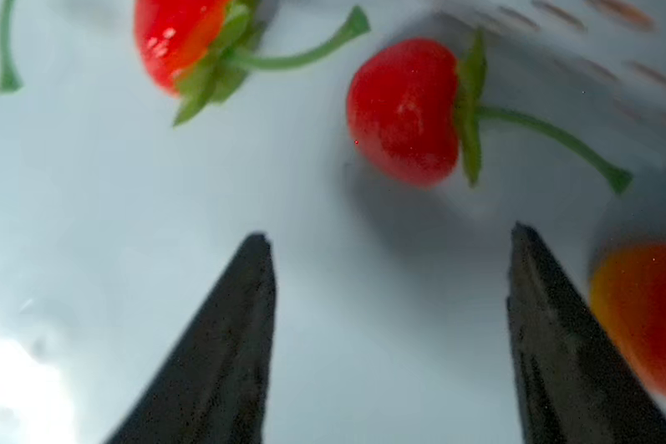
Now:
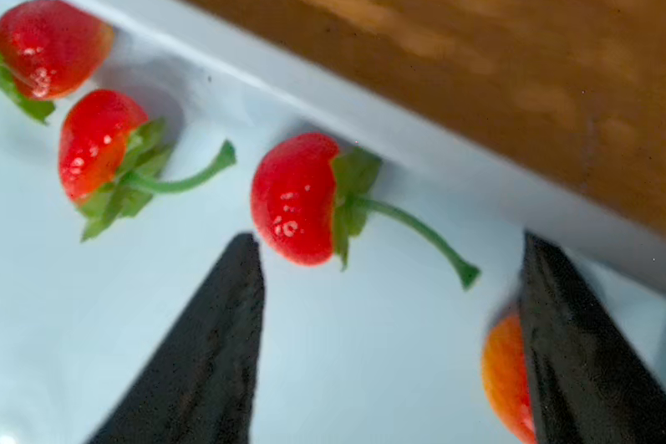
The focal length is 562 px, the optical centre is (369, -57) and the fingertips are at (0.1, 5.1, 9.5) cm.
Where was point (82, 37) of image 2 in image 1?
out of view
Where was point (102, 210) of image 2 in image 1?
[198, 88]
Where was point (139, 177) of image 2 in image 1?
[238, 54]
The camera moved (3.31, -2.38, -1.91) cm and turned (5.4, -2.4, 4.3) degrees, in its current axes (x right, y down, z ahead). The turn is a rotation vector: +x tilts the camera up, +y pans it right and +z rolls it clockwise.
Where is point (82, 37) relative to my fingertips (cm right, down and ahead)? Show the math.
In image 1: out of view, so can't triangulate
Estimated depth ≈ 14.3 cm
Right of the camera ≈ -7.3 cm
Down from the camera ≈ 2.2 cm
Offset = (right, down, depth) - fingertips = (-7.3, 2.2, 14.3) - (0.1, 5.1, 9.5) = (-7.4, -2.9, 4.8) cm
Between the fingers? no
